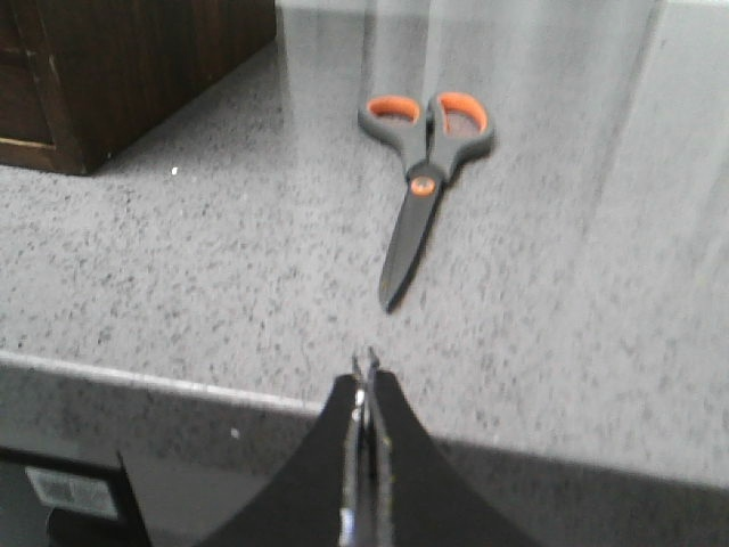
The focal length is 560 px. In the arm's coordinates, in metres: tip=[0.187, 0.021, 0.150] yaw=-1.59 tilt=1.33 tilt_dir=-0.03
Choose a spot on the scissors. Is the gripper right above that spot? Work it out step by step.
Scissors: pixel (393, 119)
Spot straight below the gripper: (369, 529)
Gap right in the picture ~ 0.020 m
Gap up in the picture ~ 0.259 m
Picture right, in the arm's axes = (cos(yaw), sin(yaw)) = (cos(-1.59), sin(-1.59)) = (-0.019, -1.000)
Picture up, in the arm's axes = (-sin(yaw), cos(yaw)) = (1.000, -0.019)
Move = gap right * picture right + gap up * picture up = 0.020 * (-0.019, -1.000) + 0.259 * (1.000, -0.019) = (0.259, -0.025) m
New position = tip + move = (0.187, 0.021) + (0.259, -0.025) = (0.446, -0.004) m
Length of the move = sqrt(0.259**2 + (-0.025)**2) = 0.260 m
Lined up (within 0.02 m)? 0.260 >= 0.02, so no
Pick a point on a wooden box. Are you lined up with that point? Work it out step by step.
Wooden box: pixel (95, 71)
Spot straight below the gripper: (369, 529)
Gap right in the picture ~ -0.127 m
Gap up in the picture ~ 0.196 m
Picture right, in the arm's axes = (cos(yaw), sin(yaw)) = (cos(-1.59), sin(-1.59)) = (-0.019, -1.000)
Picture up, in the arm's axes = (-sin(yaw), cos(yaw)) = (1.000, -0.019)
Move = gap right * picture right + gap up * picture up = -0.127 * (-0.019, -1.000) + 0.196 * (1.000, -0.019) = (0.198, 0.123) m
New position = tip + move = (0.187, 0.021) + (0.198, 0.123) = (0.385, 0.144) m
Length of the move = sqrt(0.198**2 + 0.123**2) = 0.233 m
Lined up (within 0.02 m)? 0.233 >= 0.02, so no
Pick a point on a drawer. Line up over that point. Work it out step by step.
Drawer: pixel (21, 113)
Spot straight below the gripper: (369, 529)
Gap right in the picture ~ -0.158 m
Gap up in the picture ~ 0.180 m
Picture right, in the arm's axes = (cos(yaw), sin(yaw)) = (cos(-1.59), sin(-1.59)) = (-0.019, -1.000)
Picture up, in the arm's axes = (-sin(yaw), cos(yaw)) = (1.000, -0.019)
Move = gap right * picture right + gap up * picture up = -0.158 * (-0.019, -1.000) + 0.180 * (1.000, -0.019) = (0.183, 0.155) m
New position = tip + move = (0.187, 0.021) + (0.183, 0.155) = (0.370, 0.176) m
Length of the move = sqrt(0.183**2 + 0.155**2) = 0.240 m
Lined up before moving (within 0.02 m)? 0.240 >= 0.02, so no
